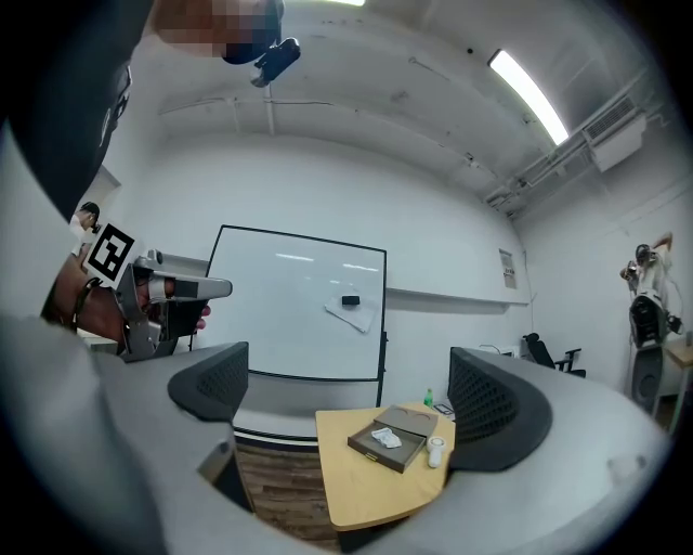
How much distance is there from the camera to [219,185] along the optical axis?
122.2 centimetres

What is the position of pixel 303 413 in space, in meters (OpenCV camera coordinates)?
(-0.330, 1.067, 1.008)

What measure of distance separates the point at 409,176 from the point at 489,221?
5.102ft

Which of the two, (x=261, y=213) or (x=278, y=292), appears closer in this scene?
(x=278, y=292)

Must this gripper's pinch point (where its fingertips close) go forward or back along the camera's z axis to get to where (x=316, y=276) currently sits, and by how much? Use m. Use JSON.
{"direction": "forward", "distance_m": 0.937}

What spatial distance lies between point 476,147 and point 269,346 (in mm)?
3247

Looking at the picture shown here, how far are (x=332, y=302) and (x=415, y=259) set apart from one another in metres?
0.919

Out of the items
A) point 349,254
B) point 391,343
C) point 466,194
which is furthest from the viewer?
point 466,194

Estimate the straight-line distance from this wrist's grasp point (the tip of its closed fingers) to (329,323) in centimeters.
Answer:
91.8

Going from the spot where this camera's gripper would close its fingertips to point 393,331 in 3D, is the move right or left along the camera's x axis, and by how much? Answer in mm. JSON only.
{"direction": "right", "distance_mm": 429}

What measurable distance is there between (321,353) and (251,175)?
1705mm

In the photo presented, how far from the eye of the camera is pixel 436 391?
4.288 ft

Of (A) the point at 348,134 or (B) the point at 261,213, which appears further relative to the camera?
(A) the point at 348,134

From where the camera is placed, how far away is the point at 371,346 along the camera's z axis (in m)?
1.002

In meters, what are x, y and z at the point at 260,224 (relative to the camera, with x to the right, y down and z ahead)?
(-0.708, -0.406, 1.217)

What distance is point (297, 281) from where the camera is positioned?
100.7 cm

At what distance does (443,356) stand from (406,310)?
649mm

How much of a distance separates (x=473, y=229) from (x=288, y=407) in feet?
9.334

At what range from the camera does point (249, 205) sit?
1242 millimetres

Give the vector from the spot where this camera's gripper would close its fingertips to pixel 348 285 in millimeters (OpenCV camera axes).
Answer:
(16, 21, 966)

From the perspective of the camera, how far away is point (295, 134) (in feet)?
5.345

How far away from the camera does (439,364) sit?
1393 mm

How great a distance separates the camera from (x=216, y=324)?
82.3 centimetres

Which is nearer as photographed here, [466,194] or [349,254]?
[349,254]

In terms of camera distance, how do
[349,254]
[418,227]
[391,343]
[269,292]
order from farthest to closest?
1. [418,227]
2. [391,343]
3. [349,254]
4. [269,292]

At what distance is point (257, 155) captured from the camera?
141.7 cm

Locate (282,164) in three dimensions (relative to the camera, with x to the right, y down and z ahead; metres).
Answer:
(-0.673, -1.146, 1.445)
